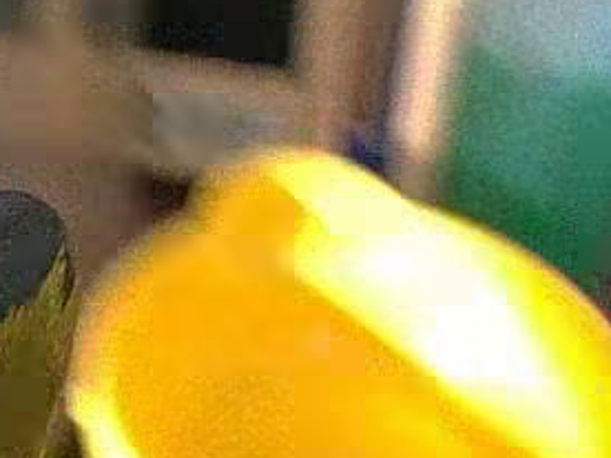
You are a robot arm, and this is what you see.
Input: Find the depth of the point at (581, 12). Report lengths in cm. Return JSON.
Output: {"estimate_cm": 24.6}
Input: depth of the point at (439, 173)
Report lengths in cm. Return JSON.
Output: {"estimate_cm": 28.9}
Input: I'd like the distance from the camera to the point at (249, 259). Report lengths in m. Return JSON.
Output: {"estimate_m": 0.214}
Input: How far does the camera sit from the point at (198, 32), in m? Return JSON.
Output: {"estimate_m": 0.274}
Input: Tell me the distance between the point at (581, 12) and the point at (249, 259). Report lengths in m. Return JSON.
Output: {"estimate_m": 0.117}
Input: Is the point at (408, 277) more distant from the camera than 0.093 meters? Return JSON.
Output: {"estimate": true}
